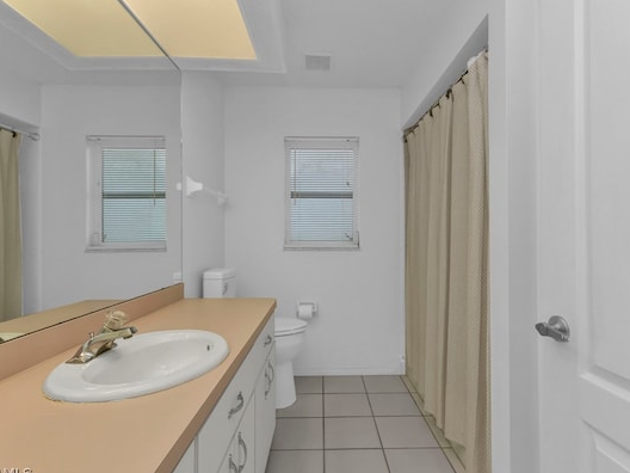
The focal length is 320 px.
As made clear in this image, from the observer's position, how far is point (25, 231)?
0.98 metres

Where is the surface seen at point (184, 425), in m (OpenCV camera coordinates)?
(-0.25, 0.36, 0.63)

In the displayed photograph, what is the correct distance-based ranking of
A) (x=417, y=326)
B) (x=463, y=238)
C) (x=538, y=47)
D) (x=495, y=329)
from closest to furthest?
(x=538, y=47) → (x=495, y=329) → (x=463, y=238) → (x=417, y=326)

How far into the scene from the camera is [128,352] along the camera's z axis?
1085 millimetres

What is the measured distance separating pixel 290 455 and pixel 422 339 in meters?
1.12

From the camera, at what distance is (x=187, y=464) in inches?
25.8

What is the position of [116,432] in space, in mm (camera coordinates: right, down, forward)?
(-366, 364, 615)

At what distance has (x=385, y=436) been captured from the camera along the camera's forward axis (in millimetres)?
1925

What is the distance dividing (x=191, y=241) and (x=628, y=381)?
212cm

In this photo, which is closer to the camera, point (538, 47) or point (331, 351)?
point (538, 47)

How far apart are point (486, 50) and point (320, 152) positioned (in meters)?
1.61

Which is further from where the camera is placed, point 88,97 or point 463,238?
point 463,238

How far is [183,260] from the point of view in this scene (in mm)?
2035

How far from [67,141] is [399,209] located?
227cm

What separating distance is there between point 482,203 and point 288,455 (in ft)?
5.53

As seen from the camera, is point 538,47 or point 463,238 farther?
point 463,238

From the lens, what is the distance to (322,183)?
2872 mm

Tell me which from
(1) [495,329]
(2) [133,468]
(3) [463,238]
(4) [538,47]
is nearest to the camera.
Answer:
(2) [133,468]

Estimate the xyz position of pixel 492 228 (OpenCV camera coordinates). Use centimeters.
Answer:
(71, -3, 124)

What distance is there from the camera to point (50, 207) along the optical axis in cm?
106

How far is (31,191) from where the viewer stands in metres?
0.99

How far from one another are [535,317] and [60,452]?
4.35 ft

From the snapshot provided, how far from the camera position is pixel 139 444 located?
0.58m
